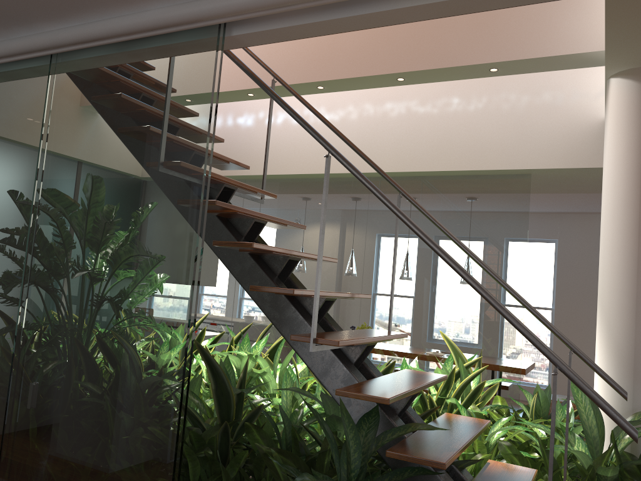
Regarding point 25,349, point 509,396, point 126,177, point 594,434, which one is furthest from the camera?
point 509,396

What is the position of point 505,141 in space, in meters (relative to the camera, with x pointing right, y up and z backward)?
(1.27, 0.68, -3.80)

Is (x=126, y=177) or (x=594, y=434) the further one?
(x=594, y=434)

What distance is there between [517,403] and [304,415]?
1.49 m

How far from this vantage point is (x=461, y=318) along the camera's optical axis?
3.95 metres

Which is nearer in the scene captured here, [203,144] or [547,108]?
[203,144]

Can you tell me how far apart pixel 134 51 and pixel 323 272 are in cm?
260

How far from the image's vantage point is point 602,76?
357 cm

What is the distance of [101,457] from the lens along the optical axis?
205 cm

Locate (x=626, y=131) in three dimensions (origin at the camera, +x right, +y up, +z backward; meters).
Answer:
(1.51, 0.54, -2.74)

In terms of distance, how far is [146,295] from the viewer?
80.2 inches

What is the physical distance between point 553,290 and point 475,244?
15.4 feet

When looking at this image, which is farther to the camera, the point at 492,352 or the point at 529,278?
the point at 529,278

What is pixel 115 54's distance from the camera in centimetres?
226

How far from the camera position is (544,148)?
3682mm

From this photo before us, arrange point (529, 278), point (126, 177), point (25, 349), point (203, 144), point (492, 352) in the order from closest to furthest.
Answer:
point (203, 144)
point (126, 177)
point (25, 349)
point (492, 352)
point (529, 278)

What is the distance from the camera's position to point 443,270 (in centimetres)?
404

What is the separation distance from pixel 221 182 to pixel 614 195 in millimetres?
1932

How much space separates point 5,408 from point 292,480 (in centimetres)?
134

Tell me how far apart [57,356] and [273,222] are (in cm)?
109

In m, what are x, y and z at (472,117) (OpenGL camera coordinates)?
(1.08, 0.87, -3.92)

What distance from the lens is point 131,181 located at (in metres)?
2.14

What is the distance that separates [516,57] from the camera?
3.08 meters
